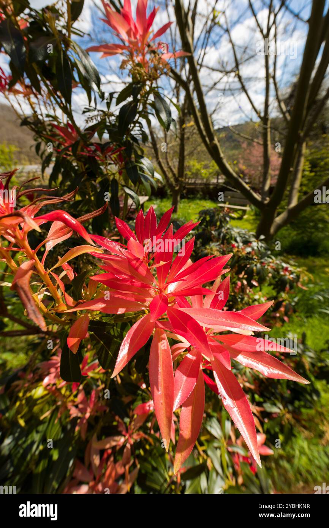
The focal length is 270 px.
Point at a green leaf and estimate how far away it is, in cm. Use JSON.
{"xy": [64, 76], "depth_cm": 37.4}
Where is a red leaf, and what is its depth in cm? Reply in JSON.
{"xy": [162, 383], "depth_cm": 18.5}
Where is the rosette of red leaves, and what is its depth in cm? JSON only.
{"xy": [185, 325], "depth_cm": 19.0}
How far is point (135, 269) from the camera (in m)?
0.202
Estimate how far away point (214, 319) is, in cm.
19.2
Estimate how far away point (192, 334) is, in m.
0.184
